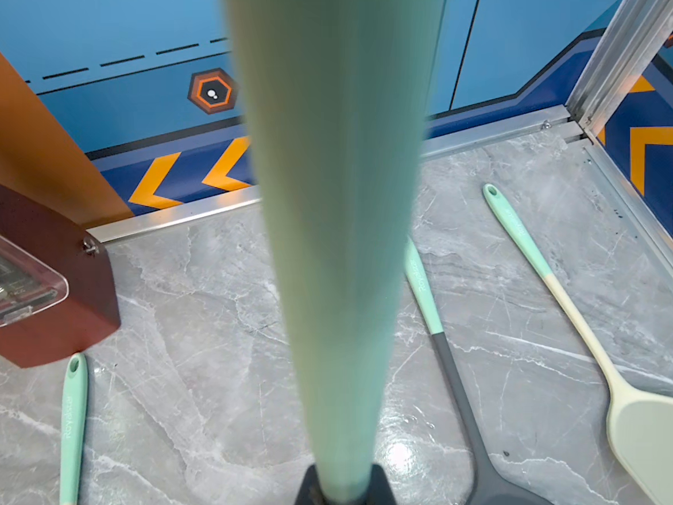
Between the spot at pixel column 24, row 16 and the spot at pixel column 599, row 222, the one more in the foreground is the spot at pixel column 24, row 16.
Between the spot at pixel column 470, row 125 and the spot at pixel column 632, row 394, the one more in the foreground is the spot at pixel column 632, row 394.
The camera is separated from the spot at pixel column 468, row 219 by 42.1 cm.
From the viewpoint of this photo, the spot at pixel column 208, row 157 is 42.7 cm away.
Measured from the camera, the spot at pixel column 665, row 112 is 43.3 cm away.
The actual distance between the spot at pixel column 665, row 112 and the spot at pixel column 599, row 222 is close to 14.7 cm.
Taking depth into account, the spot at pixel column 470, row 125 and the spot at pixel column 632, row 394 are 33.8 cm apart.
